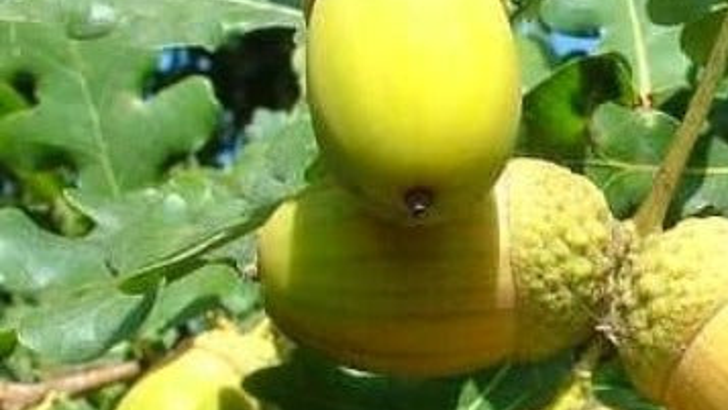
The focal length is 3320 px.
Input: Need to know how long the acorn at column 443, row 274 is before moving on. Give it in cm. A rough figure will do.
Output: About 3 cm, I think.
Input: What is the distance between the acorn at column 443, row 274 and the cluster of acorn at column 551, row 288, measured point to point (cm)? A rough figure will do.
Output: About 1 cm apart.
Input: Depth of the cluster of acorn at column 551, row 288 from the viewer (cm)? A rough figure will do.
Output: Somewhere near 29 cm.
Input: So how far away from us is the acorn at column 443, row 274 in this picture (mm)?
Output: About 289 mm.
